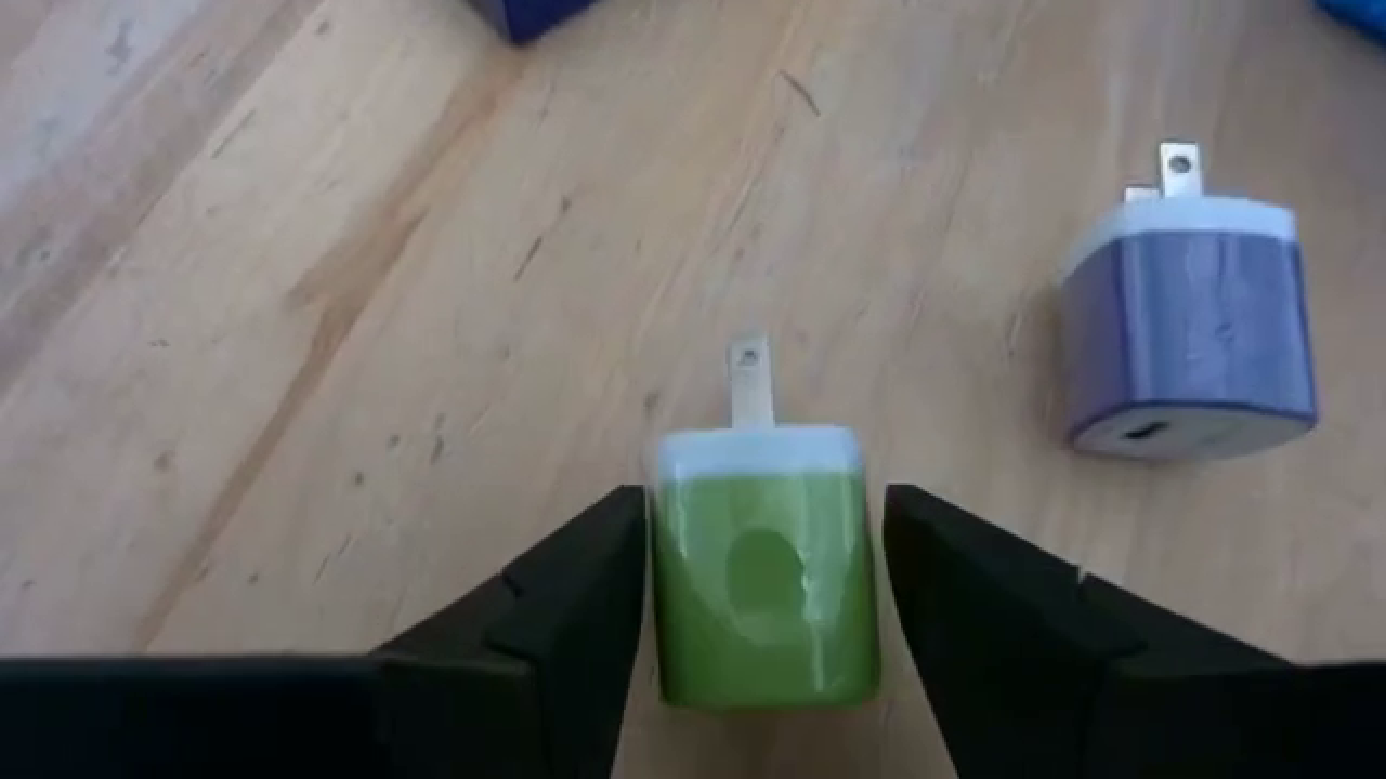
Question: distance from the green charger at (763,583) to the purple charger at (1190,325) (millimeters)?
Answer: 71 mm.

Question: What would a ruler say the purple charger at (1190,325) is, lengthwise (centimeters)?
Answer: 5.3 cm.

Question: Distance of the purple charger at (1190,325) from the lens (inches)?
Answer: 3.9 in.

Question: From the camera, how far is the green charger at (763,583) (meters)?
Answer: 0.087 m.

